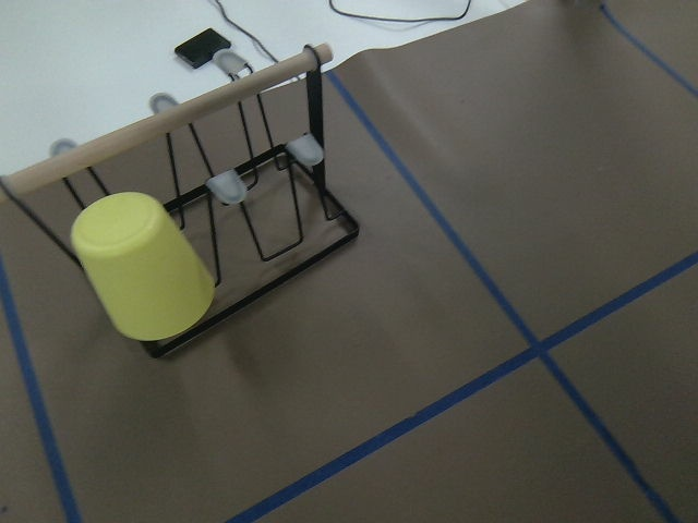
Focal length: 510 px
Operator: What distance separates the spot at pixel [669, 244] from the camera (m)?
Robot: 0.52 m
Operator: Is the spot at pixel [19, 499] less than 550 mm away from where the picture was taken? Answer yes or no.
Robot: yes
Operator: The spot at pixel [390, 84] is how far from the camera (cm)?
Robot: 60 cm
